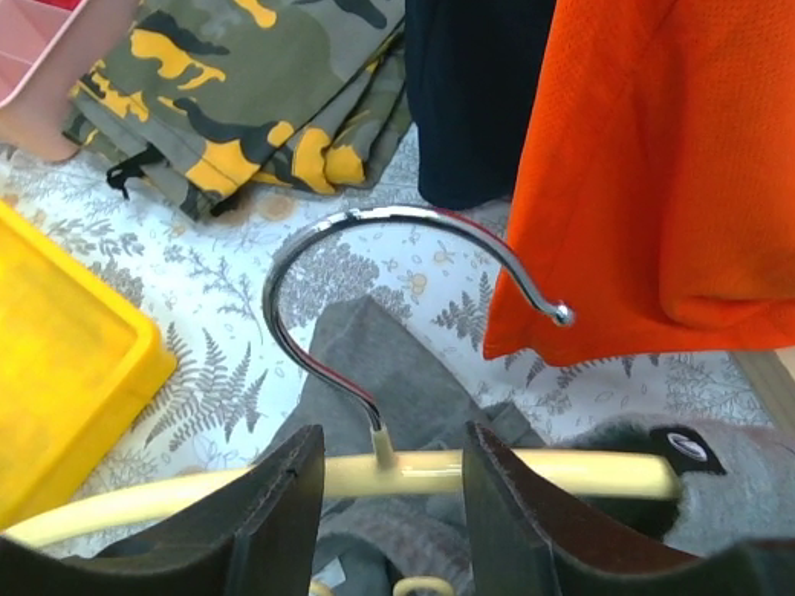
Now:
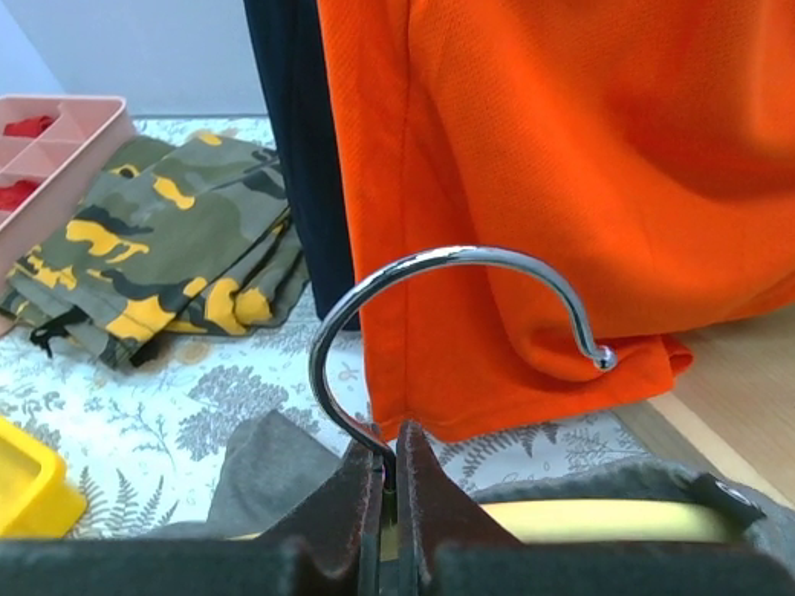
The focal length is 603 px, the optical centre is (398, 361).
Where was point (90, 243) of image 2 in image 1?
[159, 62]
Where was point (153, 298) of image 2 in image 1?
[234, 143]
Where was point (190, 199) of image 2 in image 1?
[270, 13]
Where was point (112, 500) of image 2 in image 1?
[201, 361]
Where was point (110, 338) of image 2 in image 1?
[191, 187]
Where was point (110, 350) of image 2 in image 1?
[191, 201]
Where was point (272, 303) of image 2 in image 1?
[366, 163]
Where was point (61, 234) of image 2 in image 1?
[126, 47]
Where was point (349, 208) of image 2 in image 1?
[530, 162]
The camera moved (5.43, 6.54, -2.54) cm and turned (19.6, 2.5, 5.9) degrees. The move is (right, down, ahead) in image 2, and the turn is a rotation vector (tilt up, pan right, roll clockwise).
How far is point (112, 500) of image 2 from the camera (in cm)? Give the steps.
Match in image 1: (201, 361)
Lens distortion: small
With the camera's turn undone = (201, 361) rotated by (-19.6, -2.5, -5.9) degrees = (169, 601)
Parallax in y = 601 - 500 = 101 px
Pixels from centre = 601 - 361 = 240 px
Depth = (focal length · move down - pixels from centre · move ahead) / parallax = (603 · 6.54 - 240 · (-2.54)) / 101 = (3943.62 - (-609.6)) / 101 = 4553.22 / 101 = 45.1 cm
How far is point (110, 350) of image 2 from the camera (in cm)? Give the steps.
Match in image 1: (191, 201)
Lens distortion: small
With the camera's turn undone = (191, 201) rotated by (-19.6, -2.5, -5.9) degrees = (162, 433)
Parallax in y = 433 - 350 = 83 px
Pixels from centre = 433 - 361 = 72 px
Depth = (focal length · move down - pixels from centre · move ahead) / parallax = (603 · 6.54 - 72 · (-2.54)) / 83 = (3943.62 - (-182.88)) / 83 = 4126.5 / 83 = 49.7 cm
